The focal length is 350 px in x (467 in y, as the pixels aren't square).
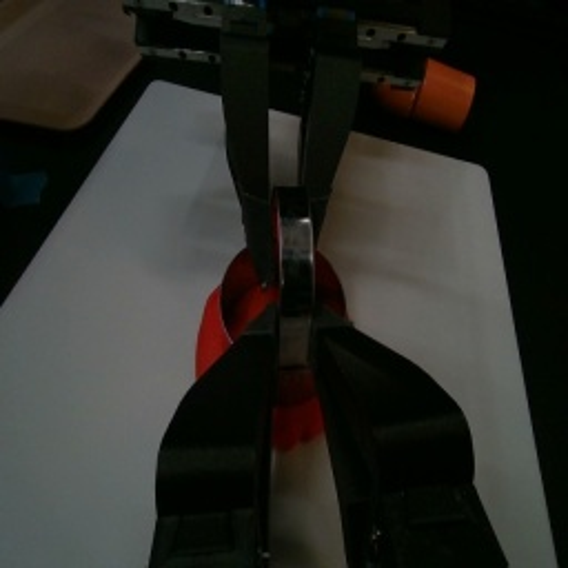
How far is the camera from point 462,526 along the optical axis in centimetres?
6.6

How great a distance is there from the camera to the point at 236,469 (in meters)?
0.070

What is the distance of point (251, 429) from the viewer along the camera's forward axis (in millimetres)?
77

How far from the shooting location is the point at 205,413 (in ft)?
0.270

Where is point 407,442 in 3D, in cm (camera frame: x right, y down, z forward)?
(2.6, 2.5, 7.2)

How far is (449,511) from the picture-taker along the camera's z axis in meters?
0.068

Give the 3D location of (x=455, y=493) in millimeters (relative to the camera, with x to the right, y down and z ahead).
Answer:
(35, 32, 71)

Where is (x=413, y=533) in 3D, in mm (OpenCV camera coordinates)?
(25, 36, 66)

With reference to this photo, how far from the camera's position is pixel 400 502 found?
70 millimetres

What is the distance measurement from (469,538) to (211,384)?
2.52 inches

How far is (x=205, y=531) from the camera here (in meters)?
0.068

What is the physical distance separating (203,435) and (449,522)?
0.052m

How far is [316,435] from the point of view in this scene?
0.478ft

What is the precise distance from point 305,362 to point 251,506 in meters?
0.056

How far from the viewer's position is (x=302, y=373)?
0.131 metres

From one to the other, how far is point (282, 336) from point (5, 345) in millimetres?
119
